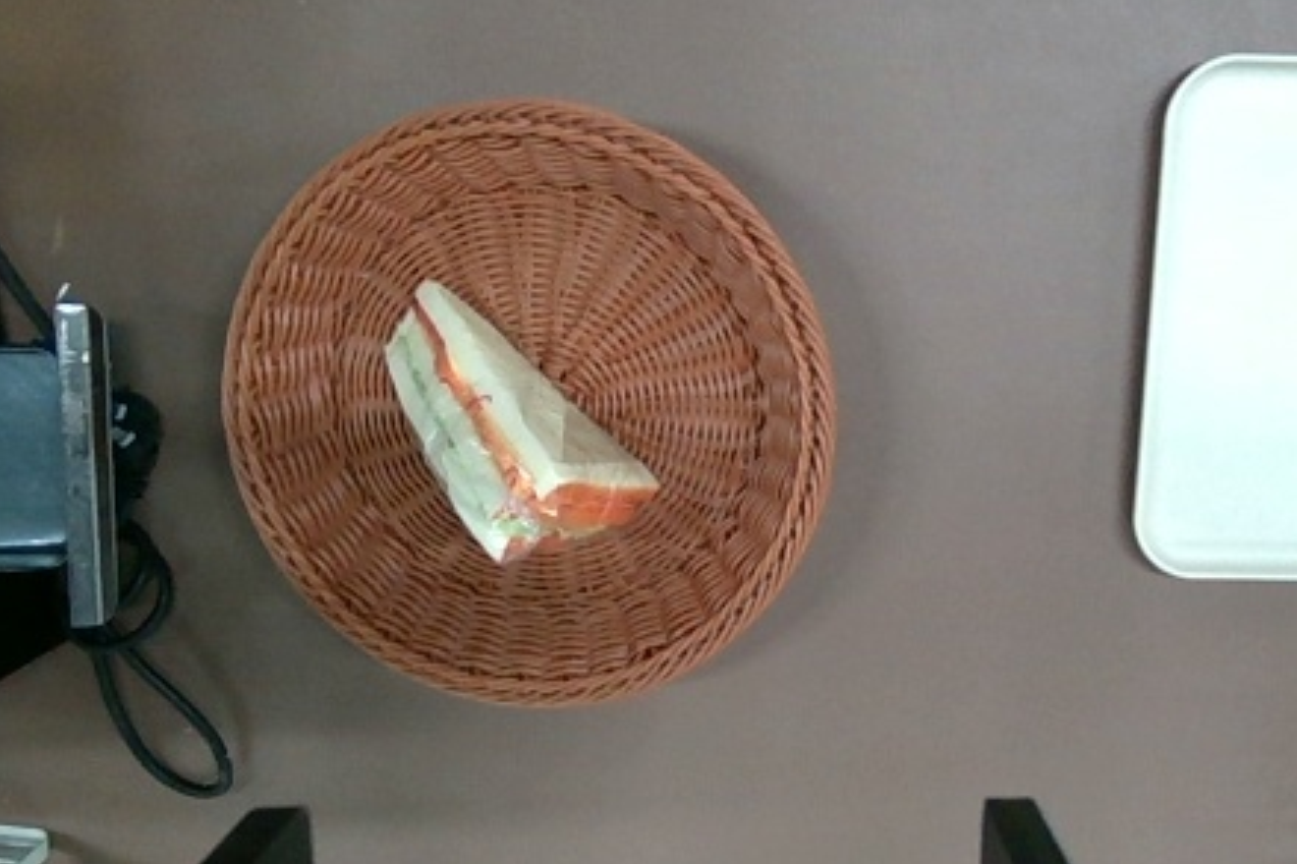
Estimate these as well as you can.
> Does the basket seen at x=617, y=258 span less than 130 mm in width? Answer in JSON.
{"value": false}
> In the wrist camera's frame, what's the left/right, up/down and forward/back translation from the basket seen at x=617, y=258 to the sandwich seen at x=537, y=479? Report lengths in mm. Roughly is fine. Positive means right and down and forward. Answer in JSON.
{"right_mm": -20, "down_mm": 106, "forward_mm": -86}
